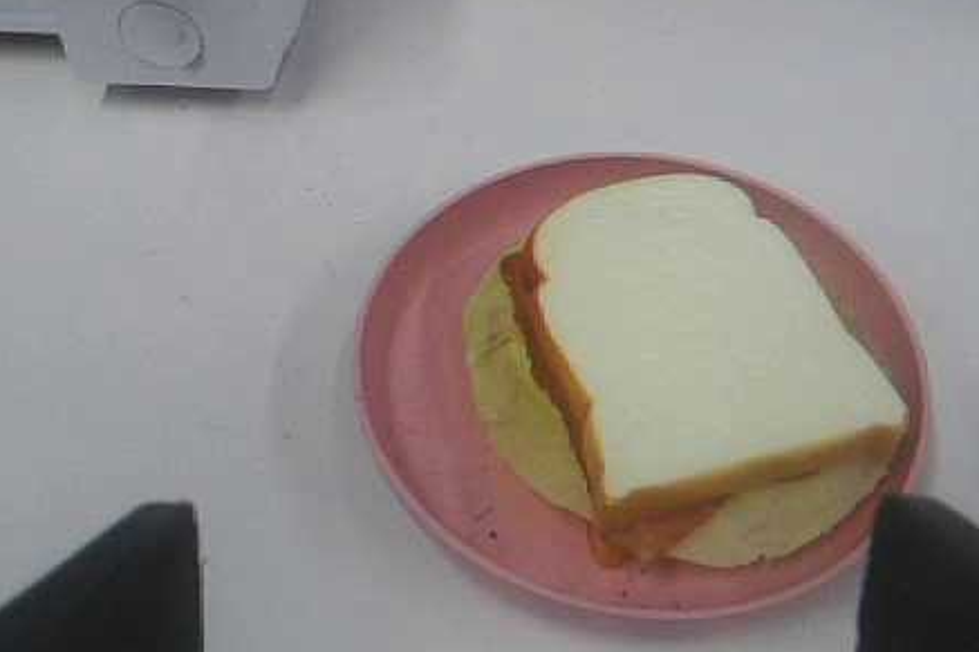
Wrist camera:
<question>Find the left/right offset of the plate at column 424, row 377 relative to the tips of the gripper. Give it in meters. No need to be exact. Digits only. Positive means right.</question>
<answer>-0.04</answer>
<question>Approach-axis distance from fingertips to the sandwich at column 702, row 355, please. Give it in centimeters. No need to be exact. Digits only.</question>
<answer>24</answer>
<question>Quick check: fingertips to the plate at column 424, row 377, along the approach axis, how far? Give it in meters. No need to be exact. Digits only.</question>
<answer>0.28</answer>
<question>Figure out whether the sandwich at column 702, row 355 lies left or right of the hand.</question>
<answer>right</answer>
